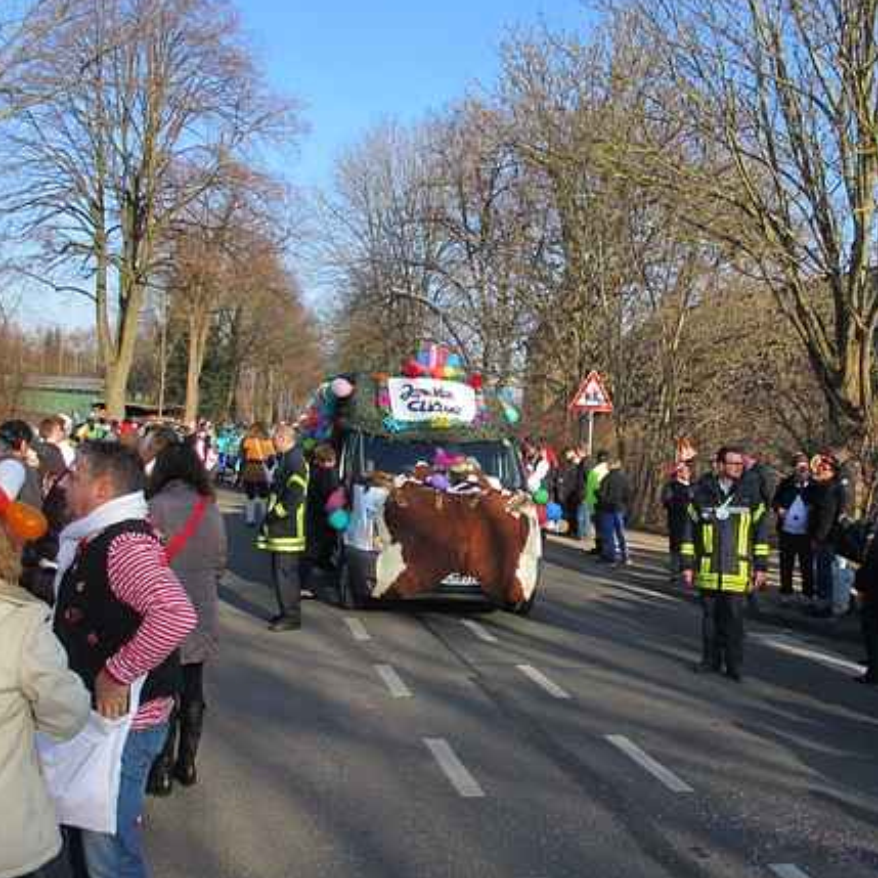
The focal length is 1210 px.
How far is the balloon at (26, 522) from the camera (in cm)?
354.2
